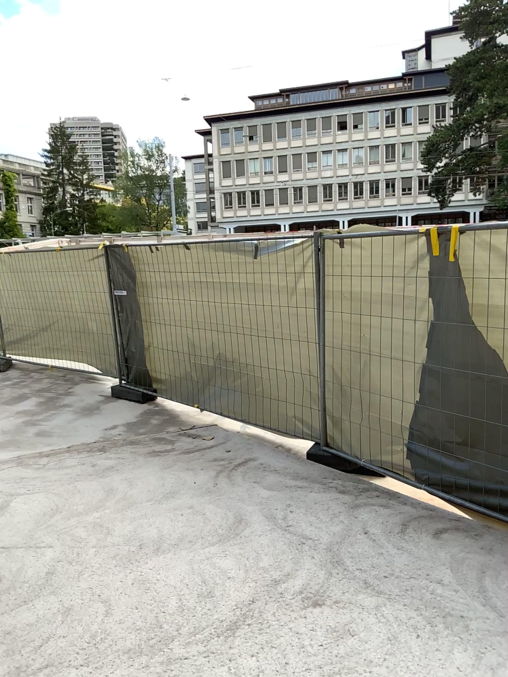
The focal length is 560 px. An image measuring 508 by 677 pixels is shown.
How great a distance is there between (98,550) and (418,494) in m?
2.13

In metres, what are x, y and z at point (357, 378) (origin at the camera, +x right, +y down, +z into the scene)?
(0.84, 0.34, 4.61)

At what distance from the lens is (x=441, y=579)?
2.76 meters

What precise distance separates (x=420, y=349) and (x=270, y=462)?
156 centimetres

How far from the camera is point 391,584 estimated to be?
2738 mm

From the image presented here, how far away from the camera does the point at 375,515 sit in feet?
11.6

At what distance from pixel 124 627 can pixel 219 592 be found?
47 centimetres

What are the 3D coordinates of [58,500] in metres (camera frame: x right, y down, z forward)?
(-1.43, 1.19, 4.09)

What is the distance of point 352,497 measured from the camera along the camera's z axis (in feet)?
12.7

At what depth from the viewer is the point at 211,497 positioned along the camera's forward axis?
3.98m

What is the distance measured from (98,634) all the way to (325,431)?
2.82 m

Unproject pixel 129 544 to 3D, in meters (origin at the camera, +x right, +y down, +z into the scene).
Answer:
(-0.73, 1.22, 3.30)

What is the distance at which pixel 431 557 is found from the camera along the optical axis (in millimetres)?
2969

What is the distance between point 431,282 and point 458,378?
653mm

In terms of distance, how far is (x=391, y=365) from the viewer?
4332 millimetres

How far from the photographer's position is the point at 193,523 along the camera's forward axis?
3551 mm

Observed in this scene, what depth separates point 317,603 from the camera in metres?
2.62
